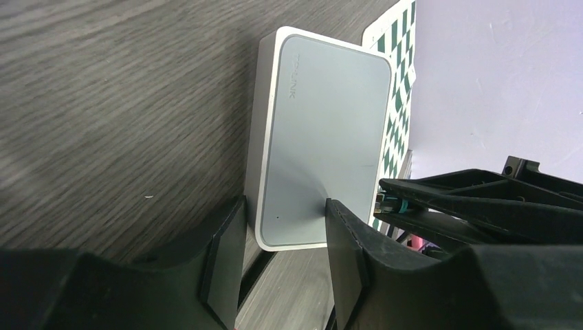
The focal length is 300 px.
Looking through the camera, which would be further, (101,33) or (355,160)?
(355,160)

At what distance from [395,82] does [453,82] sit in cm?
24.4

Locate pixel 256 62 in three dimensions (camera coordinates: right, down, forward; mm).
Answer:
(-18, -52, 150)

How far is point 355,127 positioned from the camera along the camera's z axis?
0.149m

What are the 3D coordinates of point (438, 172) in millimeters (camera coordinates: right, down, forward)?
(397, 18, 800)

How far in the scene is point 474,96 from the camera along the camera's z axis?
62.4 cm

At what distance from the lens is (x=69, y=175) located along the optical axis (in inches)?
3.25

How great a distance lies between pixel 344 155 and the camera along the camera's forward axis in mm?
150

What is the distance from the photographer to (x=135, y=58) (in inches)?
3.72

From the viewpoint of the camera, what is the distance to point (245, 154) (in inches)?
6.03

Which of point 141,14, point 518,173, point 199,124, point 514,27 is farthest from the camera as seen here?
point 514,27

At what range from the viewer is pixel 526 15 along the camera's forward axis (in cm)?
50.1

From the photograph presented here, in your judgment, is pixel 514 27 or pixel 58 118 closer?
pixel 58 118

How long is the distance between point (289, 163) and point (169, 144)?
0.053 meters

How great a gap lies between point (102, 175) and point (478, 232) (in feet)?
0.638

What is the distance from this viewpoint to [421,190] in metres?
0.179

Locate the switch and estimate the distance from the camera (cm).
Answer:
(323, 137), 14.2 cm

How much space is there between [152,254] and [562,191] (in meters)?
0.215
